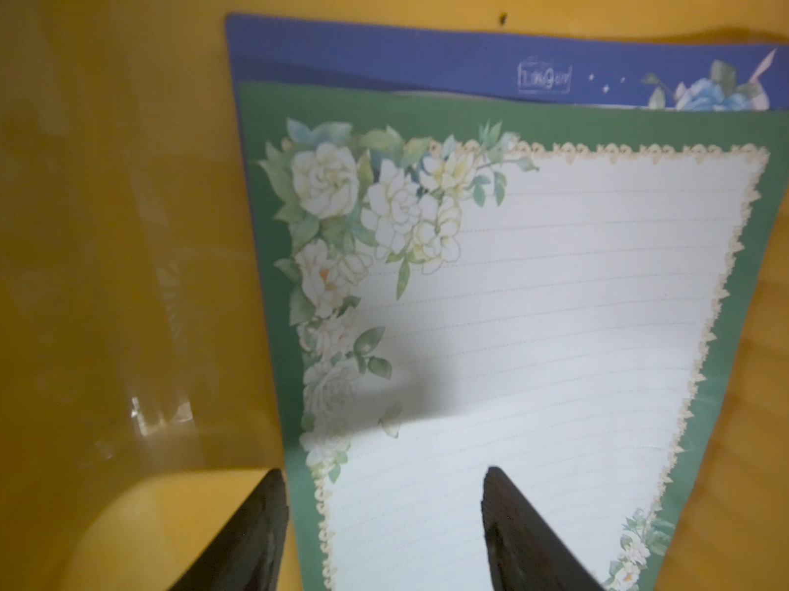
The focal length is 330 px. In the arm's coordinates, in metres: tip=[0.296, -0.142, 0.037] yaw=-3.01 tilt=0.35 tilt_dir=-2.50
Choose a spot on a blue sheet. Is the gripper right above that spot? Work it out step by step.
Blue sheet: at (424, 61)
Spot straight below the gripper: (375, 457)
Error right in the picture ~ 0.012 m
Error up in the picture ~ 0.101 m
Picture right, in the arm's axes = (cos(yaw), sin(yaw)) = (cos(-3.01), sin(-3.01)) = (-0.991, -0.131)
Picture up, in the arm's axes = (-sin(yaw), cos(yaw)) = (0.131, -0.991)
Move = error right * picture right + error up * picture up = 0.012 * (-0.991, -0.131) + 0.101 * (0.131, -0.991) = (0.001, -0.102) m
Goal = tip + move = (0.296, -0.142) + (0.001, -0.102) = (0.297, -0.244) m
Distance to move = sqrt(0.001**2 + (-0.102)**2) = 0.102 m
Lined up (within 0.02 m)? 0.102 >= 0.02, so no
